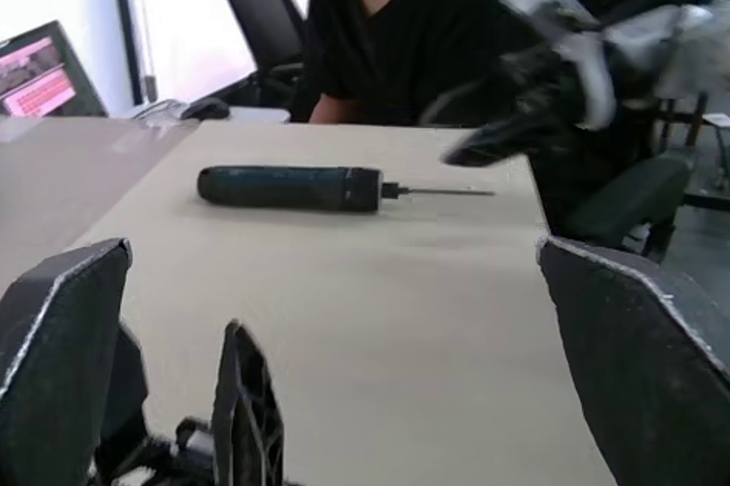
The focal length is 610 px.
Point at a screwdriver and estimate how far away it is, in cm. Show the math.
Position in the image: (283, 187)
Endpoints: (346, 167), (346, 210)
Apparent span = 210 - 167 = 43 px
True span ≈ 4.0 cm
Distance from the camera = focal length * true span / apparent span = 610 * 4.0 / 43 = 56.7 cm
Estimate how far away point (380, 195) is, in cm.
55.2
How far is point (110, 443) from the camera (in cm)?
22.1
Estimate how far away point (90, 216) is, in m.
0.572
